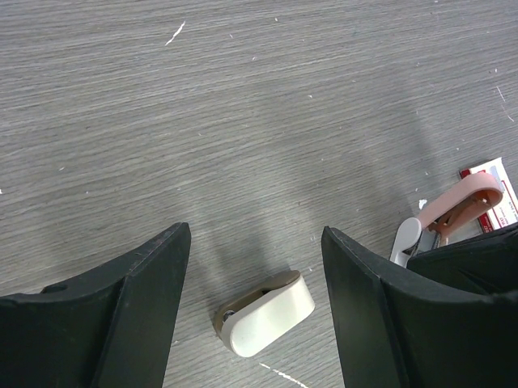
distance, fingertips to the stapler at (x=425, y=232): 160 mm
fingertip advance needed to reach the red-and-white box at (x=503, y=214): 79 mm
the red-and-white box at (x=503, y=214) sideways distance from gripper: 214 mm right
